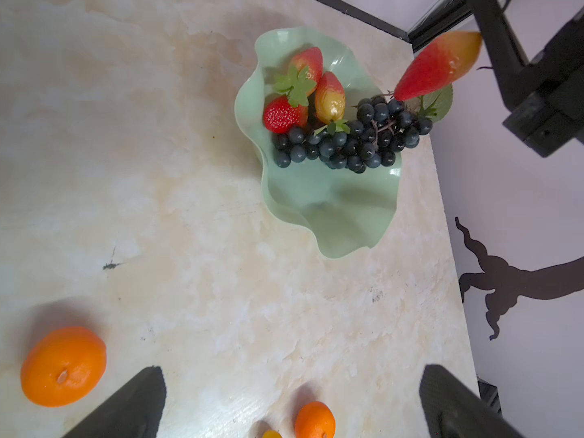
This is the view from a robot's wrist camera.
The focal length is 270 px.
Would the lens need a longer focus distance for the red-yellow strawberry located at (331, 95) than for the tangerine located at (63, 368)?
=> yes
Reading the picture upward from its lower edge, which comes last, the tangerine located at (63, 368) or the red-yellow strawberry located at (331, 95)?
=> the red-yellow strawberry
In Hebrew reading order, which of the tangerine located at (63, 368) or the red-yellow strawberry located at (331, 95) would be read first?
=> the red-yellow strawberry
Which way could the tangerine located at (63, 368) slide in the image and risk hitting the red-yellow strawberry located at (331, 95), left or right?
=> right
